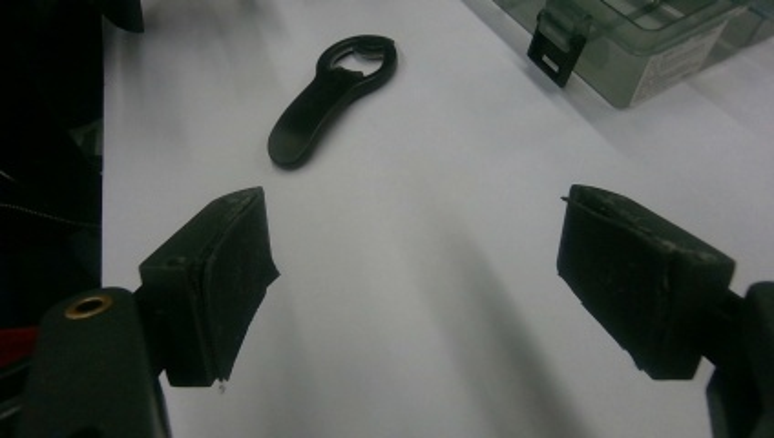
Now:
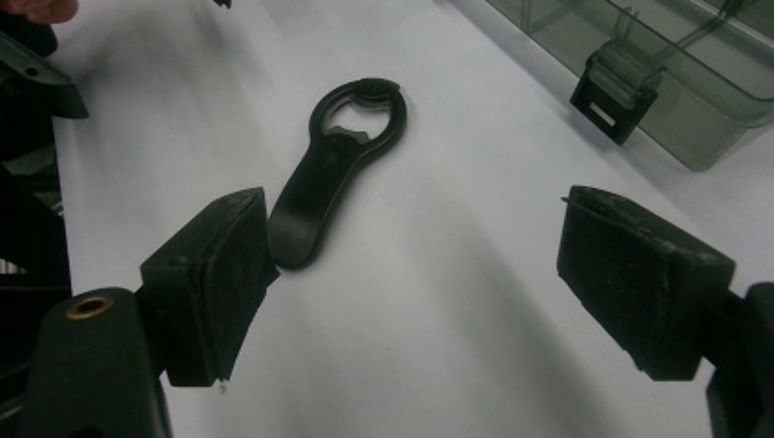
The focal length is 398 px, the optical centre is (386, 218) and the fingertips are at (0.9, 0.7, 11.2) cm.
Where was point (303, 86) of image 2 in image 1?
[316, 39]
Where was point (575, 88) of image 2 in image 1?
[531, 42]
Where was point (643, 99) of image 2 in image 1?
[575, 42]
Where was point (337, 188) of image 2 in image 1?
[331, 108]
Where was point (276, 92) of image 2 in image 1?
[293, 43]
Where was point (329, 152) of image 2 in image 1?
[329, 82]
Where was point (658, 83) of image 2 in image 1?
[587, 29]
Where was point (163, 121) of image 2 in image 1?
[196, 63]
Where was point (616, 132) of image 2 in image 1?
[558, 75]
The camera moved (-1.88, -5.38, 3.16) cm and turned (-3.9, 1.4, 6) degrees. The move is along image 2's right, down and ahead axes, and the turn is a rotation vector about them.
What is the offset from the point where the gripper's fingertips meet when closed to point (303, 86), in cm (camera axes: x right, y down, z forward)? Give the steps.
Match in image 1: (316, 39)
Lens distortion: small
Corrected for the turn = (316, 39) rotated by (3.9, -1.4, -6) degrees = (283, 14)
Disparity in y = 14 - 86 = -72 px
Pixels from centre = 14 - 218 = -204 px
Depth = (focal length · move down - pixels from centre · move ahead) / disparity = (398 · (-5.38) - (-204) · 3.16) / (-72) = (-2141.24 - (-644.64)) / (-72) = -1496.6 / (-72) = 20.8 cm
Right of the camera = (x - centre x) · depth / focal length = (303 - 386) · 20.8 / 398 = -4.3 cm
Down from the camera = (y - centre y) · depth / focal length = (86 - 218) · 20.8 / 398 = -6.9 cm
From the fingertips = (right, down, depth) - fingertips = (-4.3, -6.9, 20.8) - (0.9, 0.7, 11.2) = (-5.2, -7.6, 9.6) cm
If I closed now, would that point be between the fingertips? no
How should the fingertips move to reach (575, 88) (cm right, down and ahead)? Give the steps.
Match in image 1: (531, 42)
Lens distortion: small
Corrected for the turn = (531, 42) rotated by (3.9, -1.4, -6) degrees = (504, -4)
Disparity in y = -4 - 88 = -92 px
Pixels from centre = -4 - 218 = -222 px
Depth = (focal length · move down - pixels from centre · move ahead) / disparity = (398 · (-5.38) - (-222) · 3.16) / (-92) = (-2141.24 - (-701.52)) / (-92) = -1439.72 / (-92) = 15.6 cm
Right of the camera = (x - centre x) · depth / focal length = (575 - 386) · 15.6 / 398 = 7.4 cm
Down from the camera = (y - centre y) · depth / focal length = (88 - 218) · 15.6 / 398 = -5.1 cm
From the fingertips = (right, down, depth) - fingertips = (7.4, -5.1, 15.6) - (0.9, 0.7, 11.2) = (6.5, -5.8, 4.4) cm
If I closed now, would that point be between the fingertips? no
